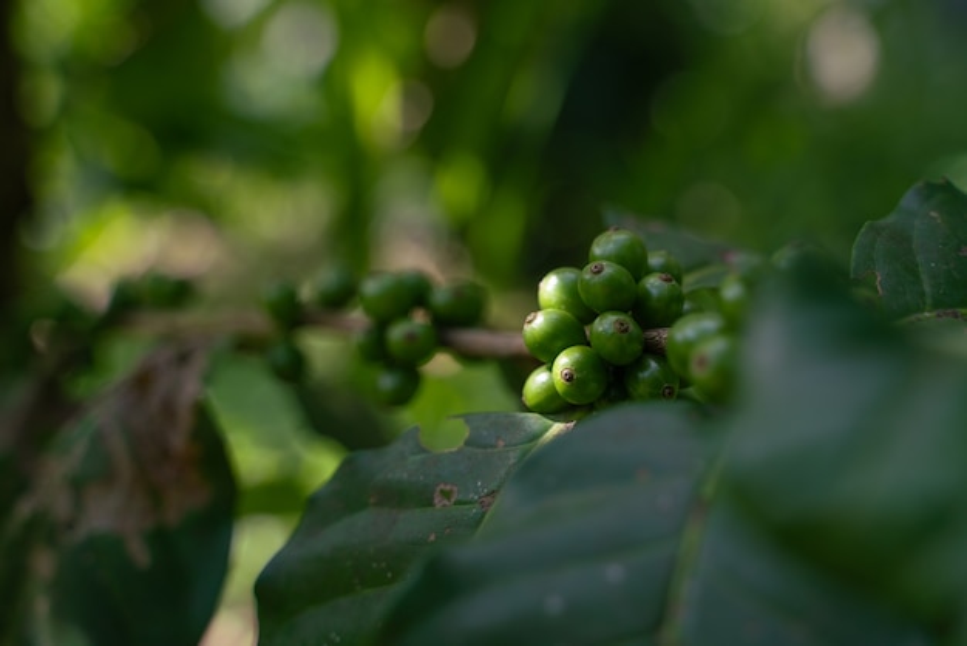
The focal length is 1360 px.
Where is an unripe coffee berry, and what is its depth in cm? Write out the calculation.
Location: (689, 339)
Edge pixels: (671, 365), (711, 312)
Size in the image = sqrt((711 - 671)^2 + (365 - 312)^2) = 66 px
Physical size: about 1.3 cm
Depth = focal length * physical size / size in the image = 1360 * 1.3 / 66 = 26.8 cm
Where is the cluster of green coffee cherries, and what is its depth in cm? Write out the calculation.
Location: (631, 331)
Edge pixels: (524, 343), (742, 316)
Size in the image = sqrt((742 - 524)^2 + (343 - 316)^2) = 220 px
Physical size: about 5.0 cm
Depth = focal length * physical size / size in the image = 1360 * 5.0 / 220 = 30.9 cm
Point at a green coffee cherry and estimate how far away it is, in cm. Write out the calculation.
Location: (714, 367)
Edge pixels: (711, 401), (719, 334)
Size in the image = sqrt((719 - 711)^2 + (401 - 334)^2) = 67 px
Physical size: about 1.3 cm
Depth = focal length * physical size / size in the image = 1360 * 1.3 / 67 = 26.4 cm
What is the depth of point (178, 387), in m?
0.42
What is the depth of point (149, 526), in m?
0.40
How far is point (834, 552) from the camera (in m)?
0.21
